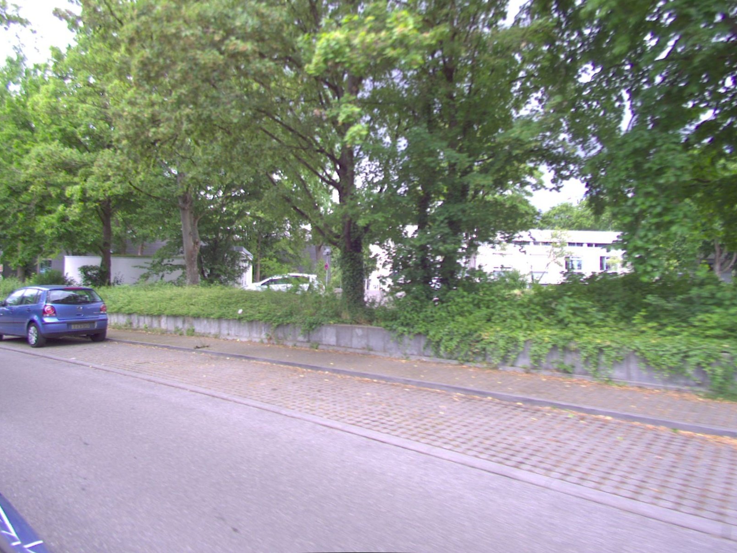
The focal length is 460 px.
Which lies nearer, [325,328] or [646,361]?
[646,361]

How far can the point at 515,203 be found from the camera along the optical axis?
8.75 meters

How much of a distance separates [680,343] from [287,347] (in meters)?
7.19

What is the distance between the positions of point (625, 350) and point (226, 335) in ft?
29.2

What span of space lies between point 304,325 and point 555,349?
206 inches

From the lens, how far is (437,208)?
341 inches

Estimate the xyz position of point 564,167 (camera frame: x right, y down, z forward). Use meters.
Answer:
(4.49, -2.44, 10.60)

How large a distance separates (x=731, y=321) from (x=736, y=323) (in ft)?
0.27

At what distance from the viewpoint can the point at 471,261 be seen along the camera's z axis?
26.7ft

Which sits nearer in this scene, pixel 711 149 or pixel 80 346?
pixel 711 149

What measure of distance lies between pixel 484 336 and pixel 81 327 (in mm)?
9672

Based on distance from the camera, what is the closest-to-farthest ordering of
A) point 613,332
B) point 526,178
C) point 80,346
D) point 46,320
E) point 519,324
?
point 613,332 → point 519,324 → point 526,178 → point 46,320 → point 80,346

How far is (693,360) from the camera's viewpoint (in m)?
5.63

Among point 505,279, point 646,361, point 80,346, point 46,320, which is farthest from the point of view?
point 80,346

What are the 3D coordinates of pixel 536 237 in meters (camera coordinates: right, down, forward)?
(2.86, -0.65, 7.86)

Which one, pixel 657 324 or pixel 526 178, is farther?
pixel 526 178

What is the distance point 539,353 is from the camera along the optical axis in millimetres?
6682

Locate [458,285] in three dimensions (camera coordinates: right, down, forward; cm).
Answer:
(174, 18, 894)

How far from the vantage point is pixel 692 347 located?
5616mm

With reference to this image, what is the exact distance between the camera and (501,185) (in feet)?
28.4

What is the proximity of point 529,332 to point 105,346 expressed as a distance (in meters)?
10.2

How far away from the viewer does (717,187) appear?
9917 mm

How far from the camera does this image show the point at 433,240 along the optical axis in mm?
7442
